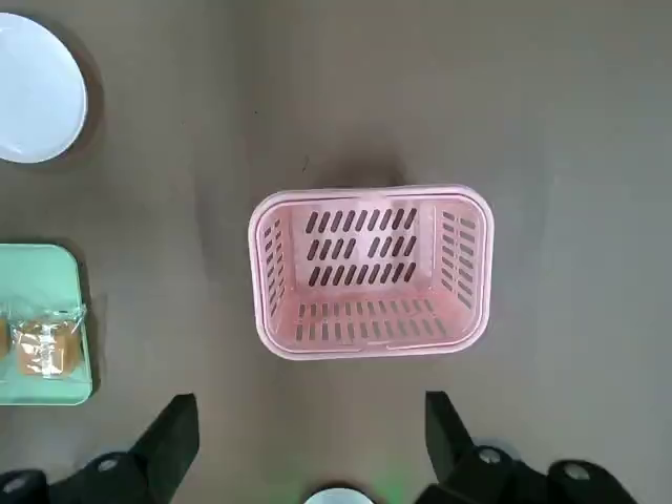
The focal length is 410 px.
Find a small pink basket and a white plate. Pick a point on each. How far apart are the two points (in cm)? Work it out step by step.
Small pink basket: pixel (368, 272), depth ≈ 62.1 cm
White plate: pixel (43, 88), depth ≈ 54.4 cm
Difference across the image ≈ 50.9 cm
Depth difference = 62.1 - 54.4 = 7.7 cm
Total distance = √(difference across the image² + depth difference²) = √(50.9² + 7.7²) = 51.5 cm
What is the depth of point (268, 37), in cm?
54.0
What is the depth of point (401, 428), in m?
0.69
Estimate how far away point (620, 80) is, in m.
0.56
